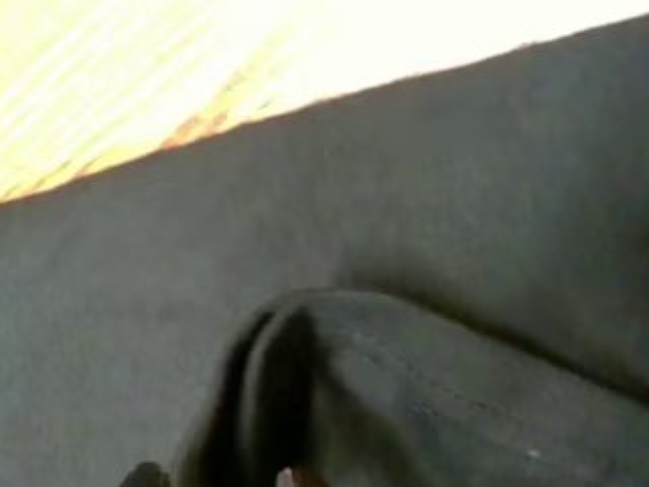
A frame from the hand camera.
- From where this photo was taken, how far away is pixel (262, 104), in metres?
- It's roughly 0.156 m from the lens.
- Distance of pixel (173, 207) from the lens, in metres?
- Approximately 0.170 m.
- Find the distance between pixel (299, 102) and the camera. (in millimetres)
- Roughly 152 mm from the viewpoint.
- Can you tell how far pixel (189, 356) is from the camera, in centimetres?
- Close to 17.3 cm.
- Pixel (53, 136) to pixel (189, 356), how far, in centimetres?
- Around 7.6 cm, point to point.
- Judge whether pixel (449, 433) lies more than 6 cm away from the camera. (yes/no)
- Yes
